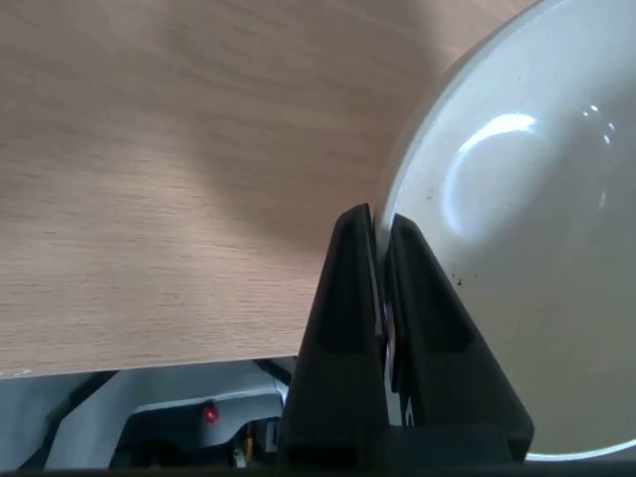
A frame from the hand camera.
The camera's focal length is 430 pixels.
Does the camera see point 47,184 at a greater distance than point 270,316? Answer: no
At what distance from the camera does the large bowl at 584,239 appear? Answer: The z-distance from the camera to the large bowl at 584,239 is 160 mm.
Find the depth of point 598,392. Answer: The distance from the camera to point 598,392 is 141 mm.
